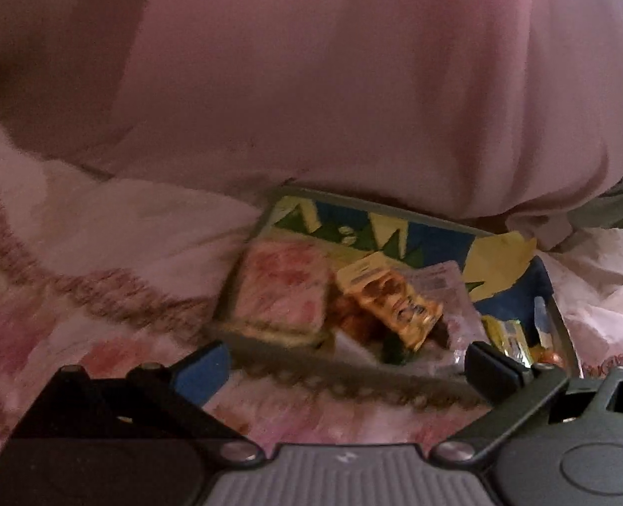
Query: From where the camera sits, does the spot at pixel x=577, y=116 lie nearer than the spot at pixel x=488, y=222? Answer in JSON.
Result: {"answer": true}
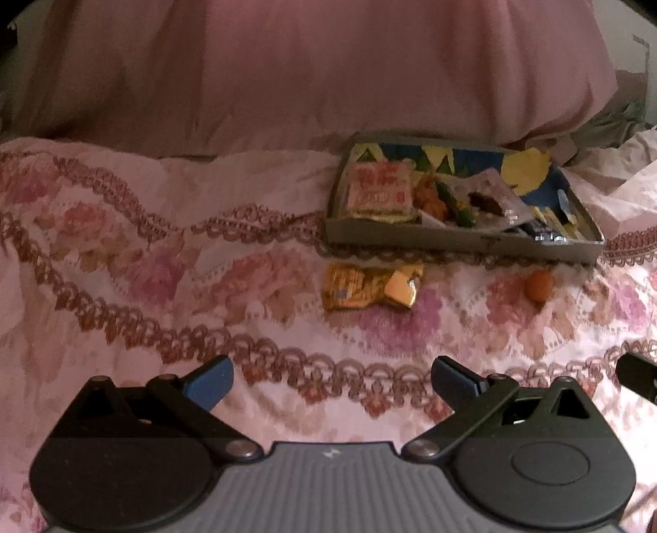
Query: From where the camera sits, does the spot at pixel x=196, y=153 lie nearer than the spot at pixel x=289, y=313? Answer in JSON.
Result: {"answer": false}
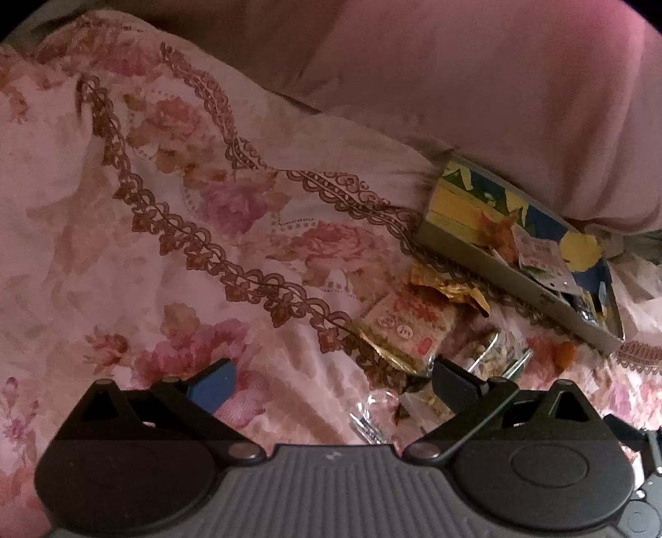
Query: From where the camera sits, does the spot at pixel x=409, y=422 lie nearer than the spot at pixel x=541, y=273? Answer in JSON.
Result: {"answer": true}
